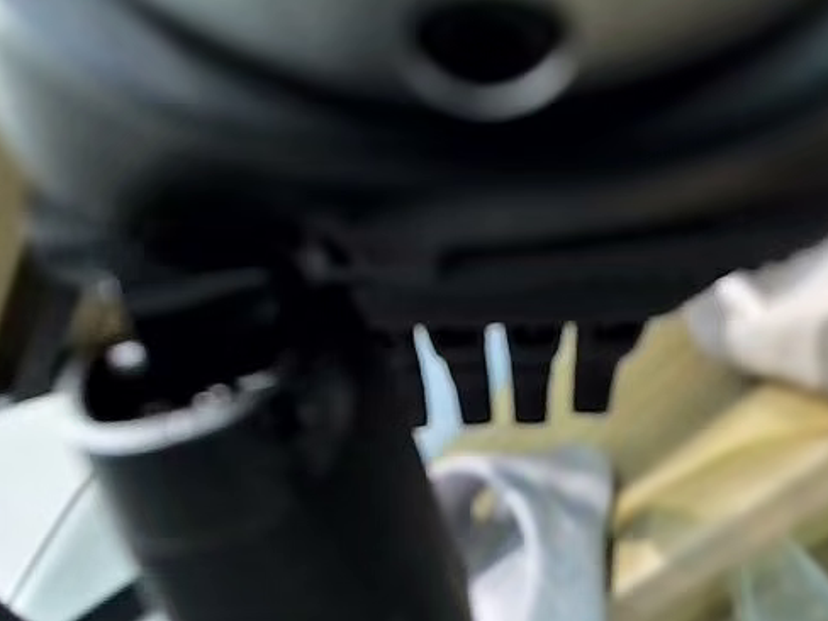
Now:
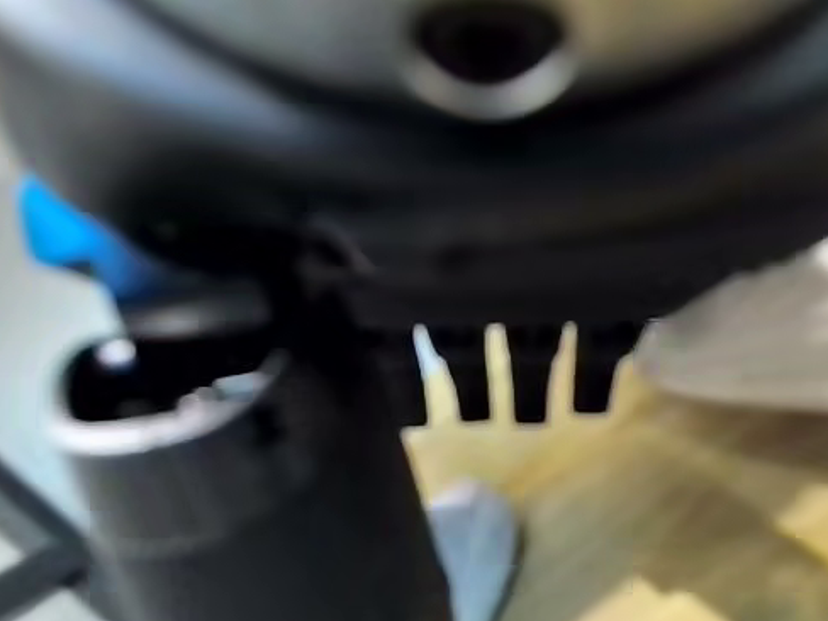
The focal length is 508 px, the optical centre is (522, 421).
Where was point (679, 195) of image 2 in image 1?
on the gripper
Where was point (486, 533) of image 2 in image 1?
[590, 446]
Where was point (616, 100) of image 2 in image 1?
on the gripper
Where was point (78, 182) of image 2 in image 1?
on the gripper
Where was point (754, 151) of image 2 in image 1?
on the gripper
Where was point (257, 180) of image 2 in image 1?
on the gripper
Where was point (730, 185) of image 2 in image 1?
on the gripper
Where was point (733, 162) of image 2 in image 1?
on the gripper
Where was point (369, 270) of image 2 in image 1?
on the gripper
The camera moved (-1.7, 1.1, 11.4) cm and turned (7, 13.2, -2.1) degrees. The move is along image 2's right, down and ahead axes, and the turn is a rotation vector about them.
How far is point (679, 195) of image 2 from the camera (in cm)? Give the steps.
In image 1: it moves with the camera, so can't triangulate
Depth by eye ≈ 4.8 cm
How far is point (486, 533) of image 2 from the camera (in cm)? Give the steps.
In image 1: (590, 446)
Lens distortion: small
Without the rotation = (590, 446) rotated by (-7, -13.2, 2.1) degrees = (470, 509)
Shift in y = 509 - 533 = -24 px
Pixels from centre = 509 - 421 = 88 px
Depth = (focal length * move down - pixels from centre * move ahead) / shift = (508 * 1.1 - 88 * 11.4) / (-24) = (558.8 - 1003.2) / (-24) = -444.4 / (-24) = 18.5 cm
